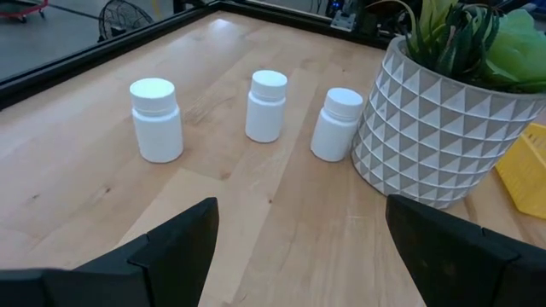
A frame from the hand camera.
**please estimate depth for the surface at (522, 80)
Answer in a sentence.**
It's 18.7 centimeters away.

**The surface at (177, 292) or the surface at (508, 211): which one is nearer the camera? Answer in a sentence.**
That's the surface at (177, 292).

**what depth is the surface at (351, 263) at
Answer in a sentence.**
I'd say 21.4 centimeters.

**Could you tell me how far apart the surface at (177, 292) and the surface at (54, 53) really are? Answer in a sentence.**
I'd say 280.9 centimeters.

